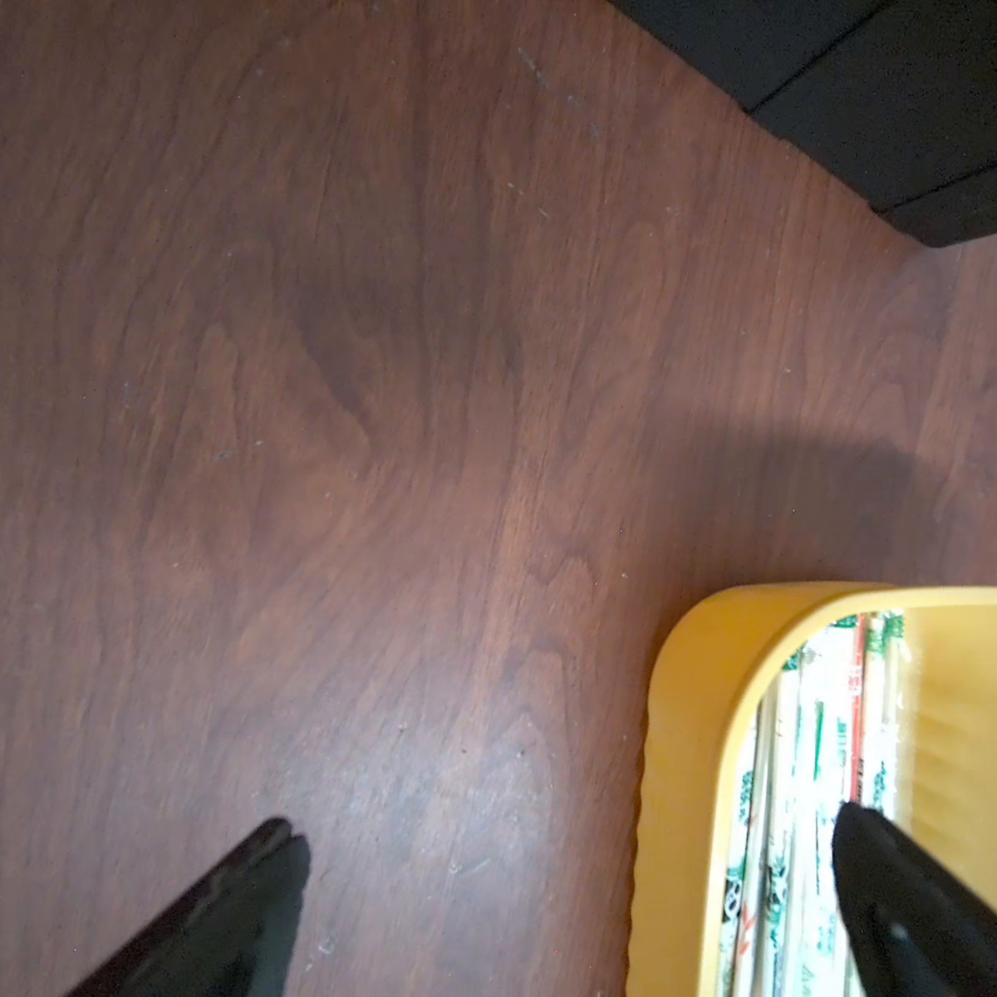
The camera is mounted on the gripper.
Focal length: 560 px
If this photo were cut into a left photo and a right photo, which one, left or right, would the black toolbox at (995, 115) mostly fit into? right
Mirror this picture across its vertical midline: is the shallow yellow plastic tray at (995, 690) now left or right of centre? left
